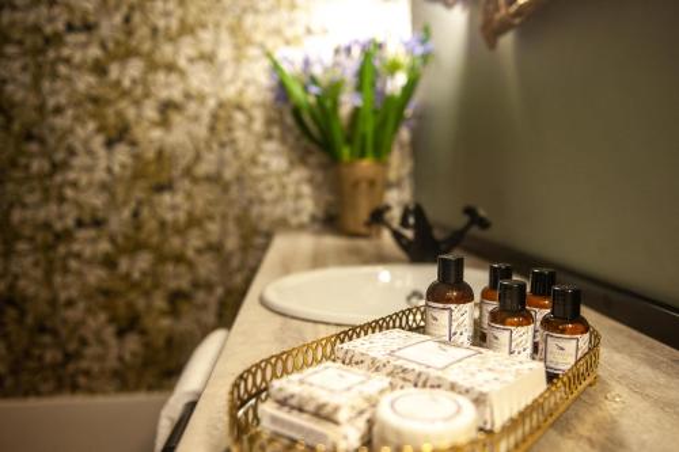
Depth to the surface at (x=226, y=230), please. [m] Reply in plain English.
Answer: Close to 1.57 m.
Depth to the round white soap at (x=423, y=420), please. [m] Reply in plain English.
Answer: Close to 0.46 m.
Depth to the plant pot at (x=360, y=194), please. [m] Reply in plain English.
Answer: Close to 1.45 m.
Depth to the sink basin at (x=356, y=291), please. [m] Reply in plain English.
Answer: Close to 1.04 m.
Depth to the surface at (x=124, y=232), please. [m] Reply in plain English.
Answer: Close to 1.55 m.
